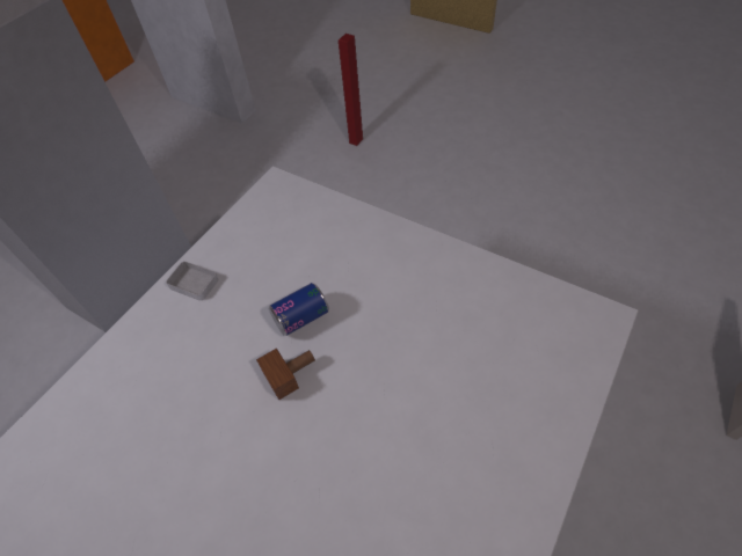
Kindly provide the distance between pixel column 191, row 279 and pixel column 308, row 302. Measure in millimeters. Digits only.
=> 326
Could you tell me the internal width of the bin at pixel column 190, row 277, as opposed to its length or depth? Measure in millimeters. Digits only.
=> 68
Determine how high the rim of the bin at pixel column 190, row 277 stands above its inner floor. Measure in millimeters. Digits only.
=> 21
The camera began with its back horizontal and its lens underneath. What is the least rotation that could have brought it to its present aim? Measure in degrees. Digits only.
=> 36
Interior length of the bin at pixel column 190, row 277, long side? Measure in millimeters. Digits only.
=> 95
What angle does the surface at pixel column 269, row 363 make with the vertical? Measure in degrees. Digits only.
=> 90
